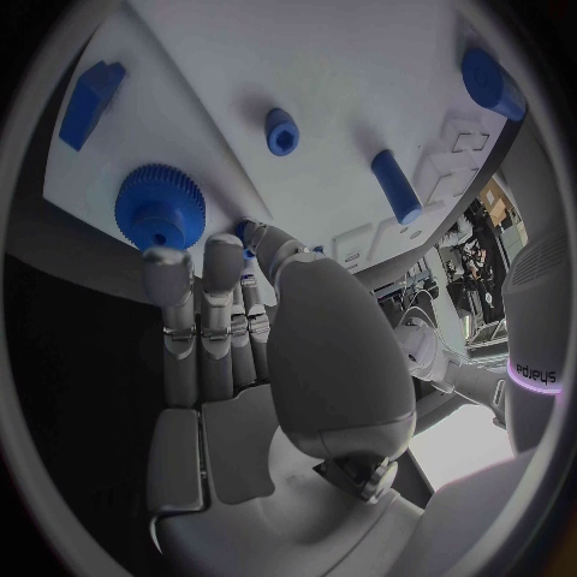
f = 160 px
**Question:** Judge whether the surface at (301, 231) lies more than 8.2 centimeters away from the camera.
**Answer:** yes

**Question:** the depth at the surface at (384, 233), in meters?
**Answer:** 0.186 meters

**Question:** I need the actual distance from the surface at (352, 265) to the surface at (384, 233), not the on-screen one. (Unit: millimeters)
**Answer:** 79 millimeters

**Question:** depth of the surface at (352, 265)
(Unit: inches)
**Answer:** 10.2 inches

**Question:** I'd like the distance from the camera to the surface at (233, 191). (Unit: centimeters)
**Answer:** 9.6 centimeters

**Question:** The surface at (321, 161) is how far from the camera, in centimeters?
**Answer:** 8.1 centimeters

